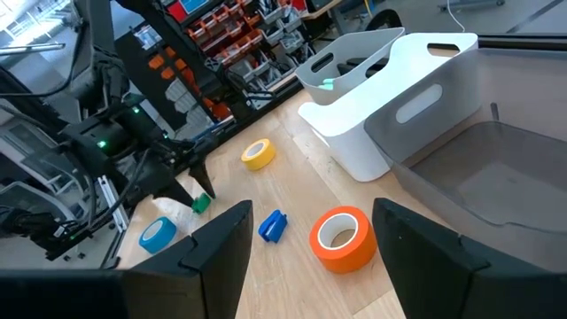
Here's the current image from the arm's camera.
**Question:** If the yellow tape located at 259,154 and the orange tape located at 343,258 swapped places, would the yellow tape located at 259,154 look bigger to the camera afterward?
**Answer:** yes

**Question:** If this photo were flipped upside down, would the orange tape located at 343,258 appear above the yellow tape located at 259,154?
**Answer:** yes

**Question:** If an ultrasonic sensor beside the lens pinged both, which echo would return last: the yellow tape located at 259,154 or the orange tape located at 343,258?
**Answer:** the yellow tape

